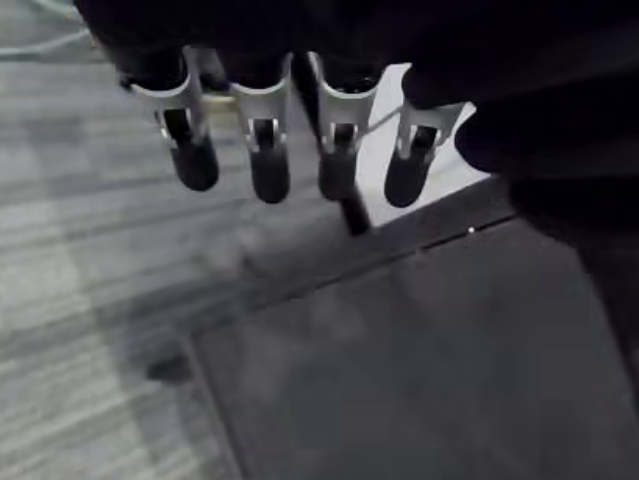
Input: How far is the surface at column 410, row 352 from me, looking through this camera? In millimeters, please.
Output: Maybe 228 mm.
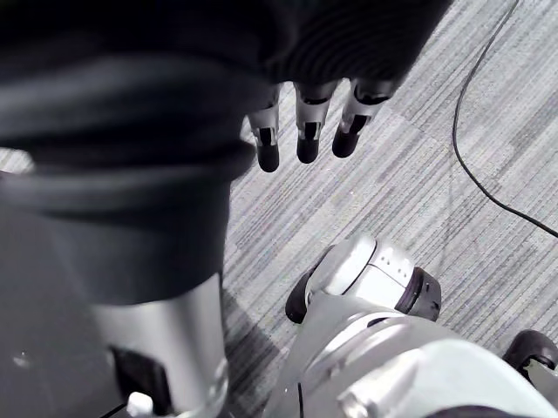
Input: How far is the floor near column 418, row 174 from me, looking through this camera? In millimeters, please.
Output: Maybe 619 mm.
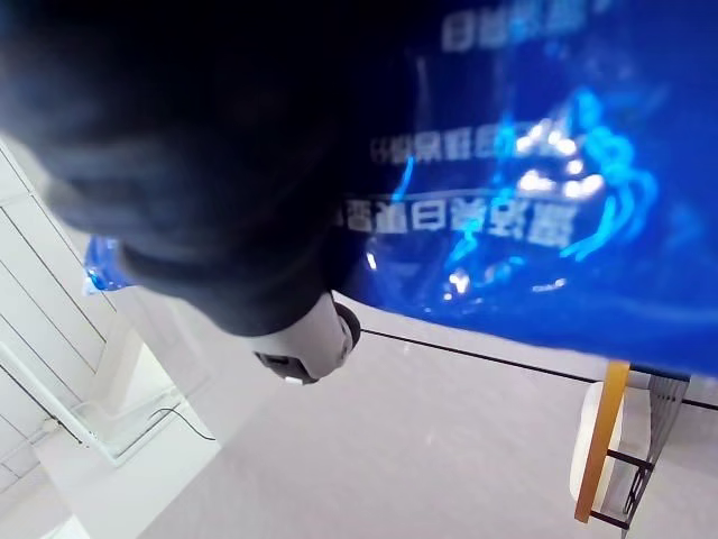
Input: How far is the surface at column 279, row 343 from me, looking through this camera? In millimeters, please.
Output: Maybe 109 mm.
